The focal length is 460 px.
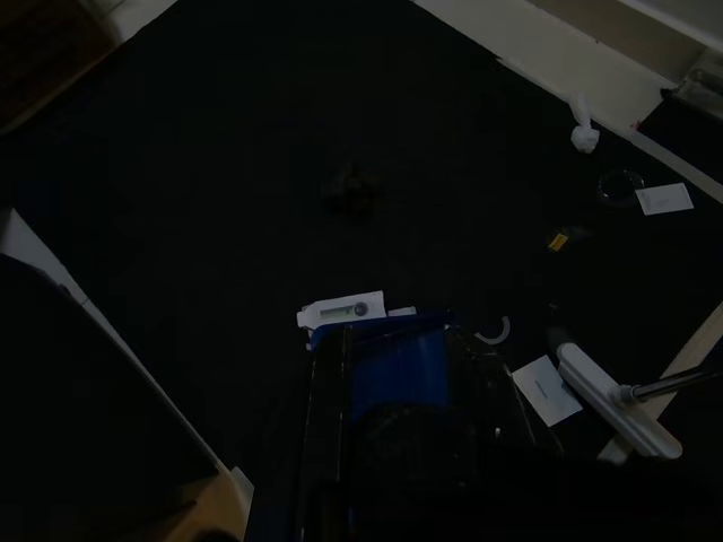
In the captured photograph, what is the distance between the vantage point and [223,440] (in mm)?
725

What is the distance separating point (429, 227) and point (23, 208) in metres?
0.78

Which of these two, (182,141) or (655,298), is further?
(182,141)

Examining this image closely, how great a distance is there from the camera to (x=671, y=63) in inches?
32.37

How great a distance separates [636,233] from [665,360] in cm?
20.9

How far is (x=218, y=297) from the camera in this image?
79.8cm

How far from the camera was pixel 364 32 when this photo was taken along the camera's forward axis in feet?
3.13

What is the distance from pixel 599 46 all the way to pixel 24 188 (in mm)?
1160

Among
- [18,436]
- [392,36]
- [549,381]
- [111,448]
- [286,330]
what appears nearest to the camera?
[18,436]

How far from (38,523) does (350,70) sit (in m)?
0.85

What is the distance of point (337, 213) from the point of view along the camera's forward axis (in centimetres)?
82.3

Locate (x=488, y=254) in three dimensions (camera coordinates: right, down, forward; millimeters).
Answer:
(205, -25, 773)

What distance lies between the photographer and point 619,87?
85.5 centimetres

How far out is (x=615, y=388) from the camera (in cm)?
60.2

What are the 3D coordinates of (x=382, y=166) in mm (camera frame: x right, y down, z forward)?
(30, -188, 845)

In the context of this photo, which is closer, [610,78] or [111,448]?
[111,448]

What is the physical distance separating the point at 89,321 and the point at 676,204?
101.5cm

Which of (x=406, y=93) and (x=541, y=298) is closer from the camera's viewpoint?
(x=541, y=298)

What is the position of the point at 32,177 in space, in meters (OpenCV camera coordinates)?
(-0.664, -0.182, 0.913)

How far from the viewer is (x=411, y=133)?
86.2 cm

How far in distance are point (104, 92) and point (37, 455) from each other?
80.3cm

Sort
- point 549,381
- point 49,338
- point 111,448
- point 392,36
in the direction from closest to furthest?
point 111,448 → point 49,338 → point 549,381 → point 392,36

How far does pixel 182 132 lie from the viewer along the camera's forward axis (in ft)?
2.99
